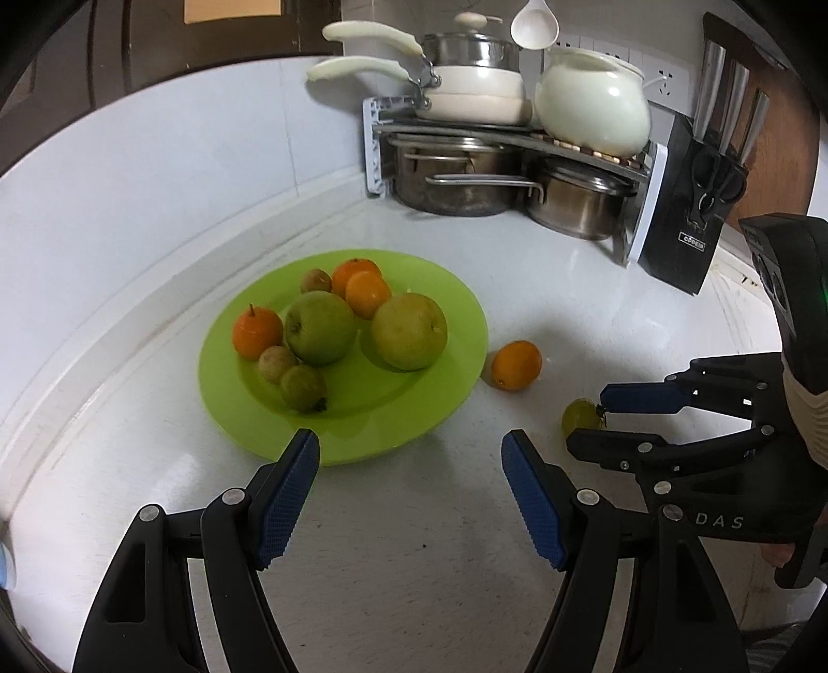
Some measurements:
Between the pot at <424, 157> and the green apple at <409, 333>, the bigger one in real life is the pot.
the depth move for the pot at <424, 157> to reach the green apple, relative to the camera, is closer
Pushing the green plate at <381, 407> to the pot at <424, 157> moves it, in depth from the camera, farther
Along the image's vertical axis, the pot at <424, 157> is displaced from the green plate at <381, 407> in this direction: up.
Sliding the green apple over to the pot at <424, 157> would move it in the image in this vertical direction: up.
